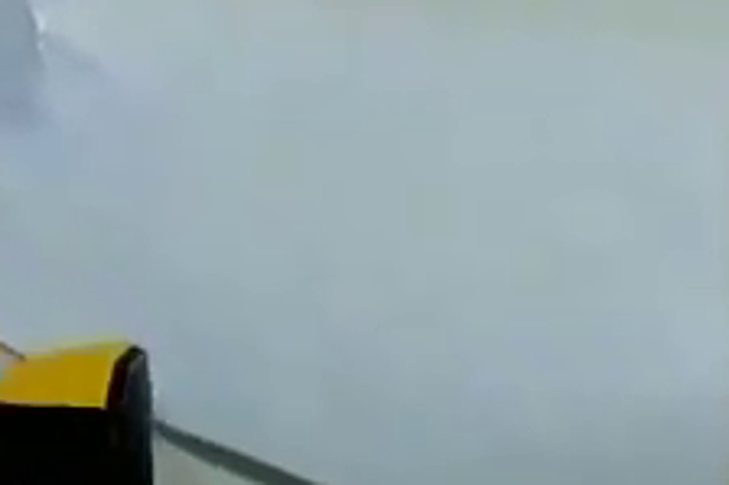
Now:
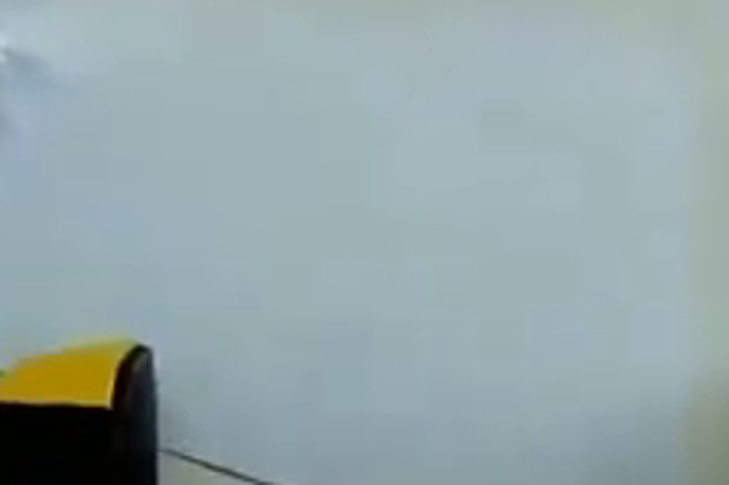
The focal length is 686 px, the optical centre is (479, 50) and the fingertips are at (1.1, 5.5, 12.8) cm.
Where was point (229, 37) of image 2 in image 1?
[269, 32]
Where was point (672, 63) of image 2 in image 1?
[703, 77]
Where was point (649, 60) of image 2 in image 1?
[682, 73]
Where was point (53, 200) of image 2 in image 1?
[92, 193]
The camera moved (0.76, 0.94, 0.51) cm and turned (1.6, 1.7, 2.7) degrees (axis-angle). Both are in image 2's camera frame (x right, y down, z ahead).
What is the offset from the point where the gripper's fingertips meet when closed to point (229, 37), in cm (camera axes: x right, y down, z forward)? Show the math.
Match in image 1: (269, 32)
Lens distortion: small
Without the rotation = (269, 32) rotated by (-1.6, -1.7, -2.7) degrees = (246, 62)
Disparity in y = 62 - 37 = 25 px
Pixels from centre = 62 - 50 = 12 px
Depth = (focal length * move down - pixels from centre * move ahead) / disparity = (686 * 0.94 - 12 * 0.51) / 25 = (644.84 - 6.12) / 25 = 638.72 / 25 = 25.5 cm
Right of the camera: about -9.8 cm
Down from the camera: about -0.5 cm
From the fingertips = (right, down, depth) - fingertips = (-9.8, -0.5, 25.5) - (1.1, 5.5, 12.8) = (-10.9, -6.0, 12.7) cm
If I closed now, would that point be between the fingertips? no
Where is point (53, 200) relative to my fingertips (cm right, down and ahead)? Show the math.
Match in image 1: (92, 193)
Lens distortion: too large to triangulate
Depth by eye: about 16.2 cm
Right of the camera: about -11.9 cm
Down from the camera: about 4.2 cm
From the fingertips = (right, down, depth) - fingertips = (-11.9, 4.2, 16.2) - (1.1, 5.5, 12.8) = (-13.0, -1.3, 3.4) cm
If I closed now, would that point be between the fingertips? no
